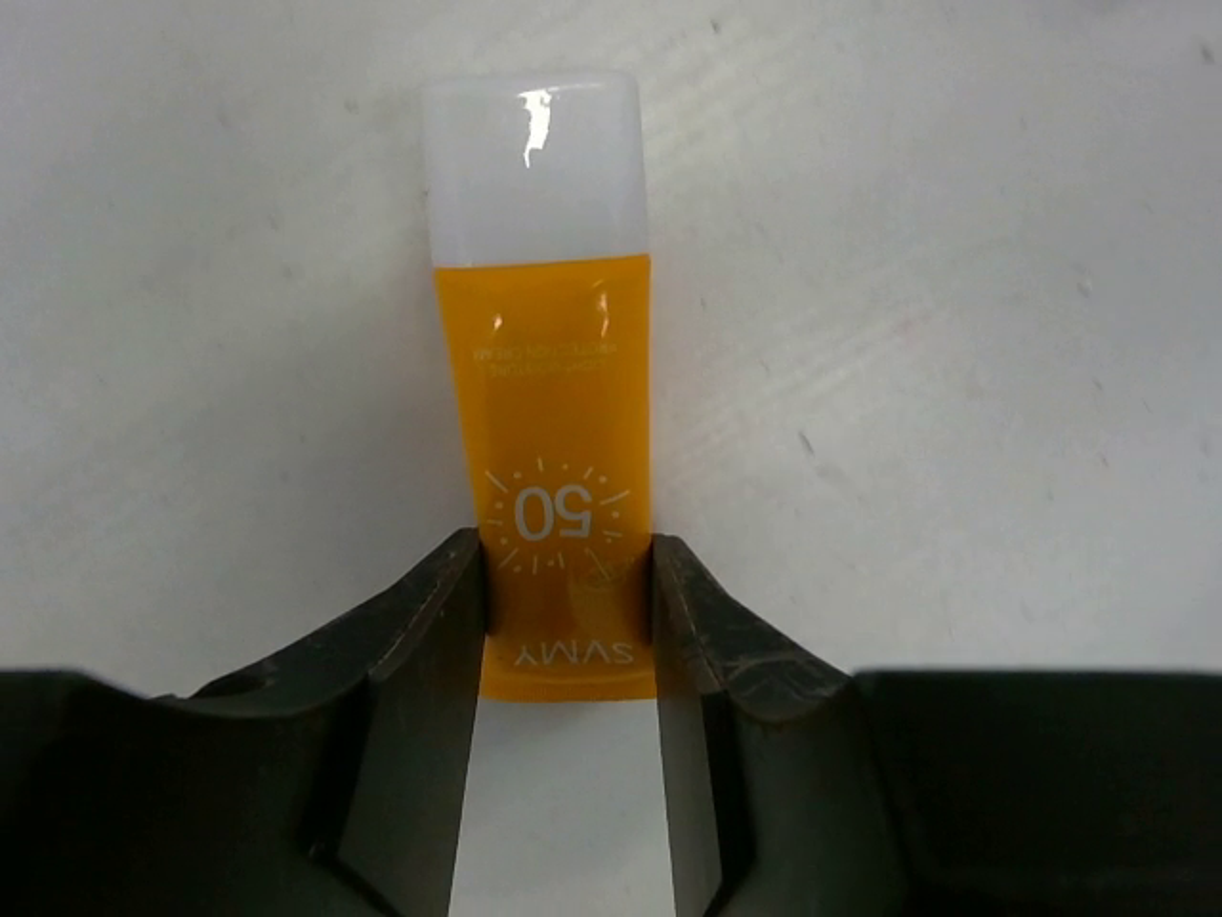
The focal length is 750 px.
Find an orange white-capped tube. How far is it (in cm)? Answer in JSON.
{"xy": [531, 157], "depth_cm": 11.5}
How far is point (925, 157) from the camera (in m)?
0.14
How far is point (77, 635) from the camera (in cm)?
14.9
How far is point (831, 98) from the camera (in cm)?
13.8
